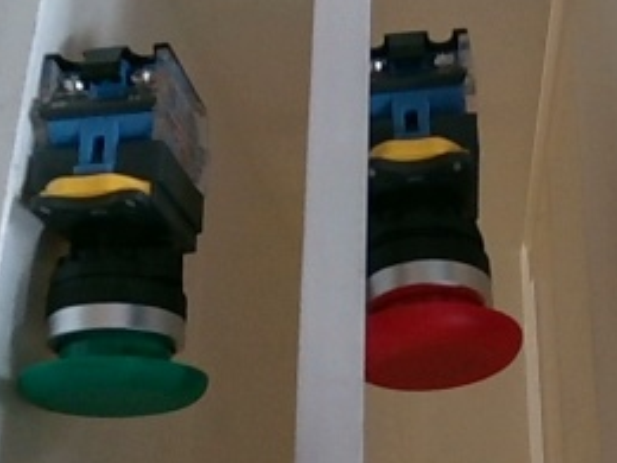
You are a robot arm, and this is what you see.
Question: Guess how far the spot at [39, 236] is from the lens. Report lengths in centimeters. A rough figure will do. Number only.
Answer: 19

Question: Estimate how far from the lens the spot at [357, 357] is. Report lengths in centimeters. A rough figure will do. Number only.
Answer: 16

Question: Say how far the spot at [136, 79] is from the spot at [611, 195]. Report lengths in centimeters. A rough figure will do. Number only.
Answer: 11

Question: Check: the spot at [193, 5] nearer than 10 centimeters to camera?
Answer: No.

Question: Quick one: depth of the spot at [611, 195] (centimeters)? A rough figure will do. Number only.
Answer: 20

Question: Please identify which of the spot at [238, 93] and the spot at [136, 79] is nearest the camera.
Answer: spot at [136, 79]

